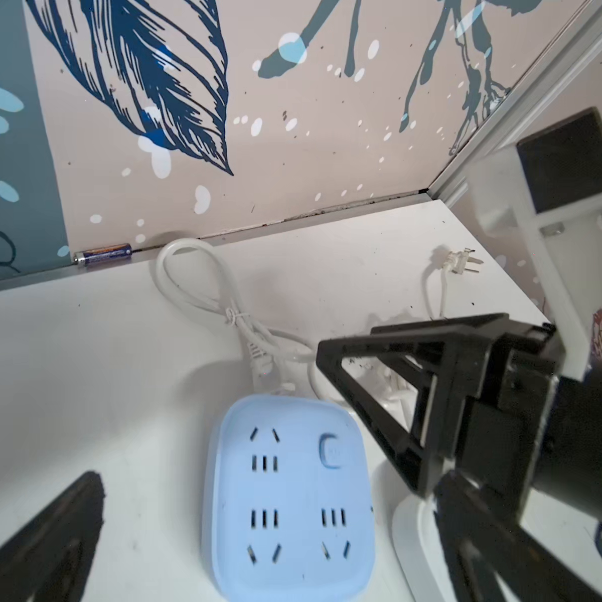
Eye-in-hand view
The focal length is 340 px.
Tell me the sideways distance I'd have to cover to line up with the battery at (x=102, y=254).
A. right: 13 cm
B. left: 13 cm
B. left: 13 cm
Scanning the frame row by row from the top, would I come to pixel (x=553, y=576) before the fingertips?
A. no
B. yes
A. no
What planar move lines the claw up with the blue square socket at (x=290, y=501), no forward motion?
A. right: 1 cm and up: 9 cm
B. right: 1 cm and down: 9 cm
B. right: 1 cm and down: 9 cm
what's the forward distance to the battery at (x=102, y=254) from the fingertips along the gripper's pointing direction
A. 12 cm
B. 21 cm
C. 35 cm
B. 21 cm
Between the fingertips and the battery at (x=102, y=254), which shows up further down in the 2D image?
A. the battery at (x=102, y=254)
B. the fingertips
B. the fingertips
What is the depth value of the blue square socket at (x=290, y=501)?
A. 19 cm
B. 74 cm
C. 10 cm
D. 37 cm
A. 19 cm
